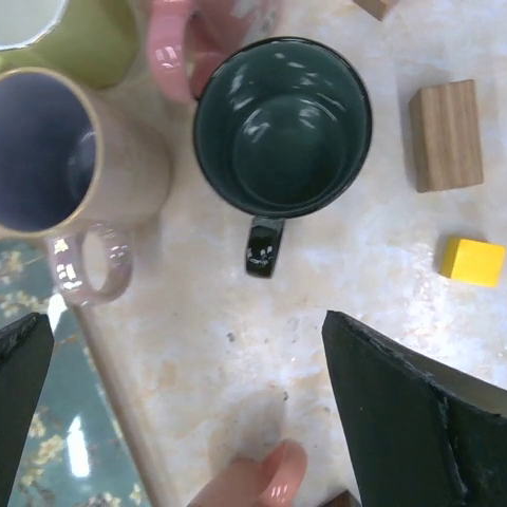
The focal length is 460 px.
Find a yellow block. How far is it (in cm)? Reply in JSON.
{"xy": [473, 258], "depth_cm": 26.7}
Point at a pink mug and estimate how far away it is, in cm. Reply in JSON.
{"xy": [209, 25], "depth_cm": 24.3}
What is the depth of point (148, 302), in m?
0.347
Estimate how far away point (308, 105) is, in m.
0.300
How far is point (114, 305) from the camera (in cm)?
35.3
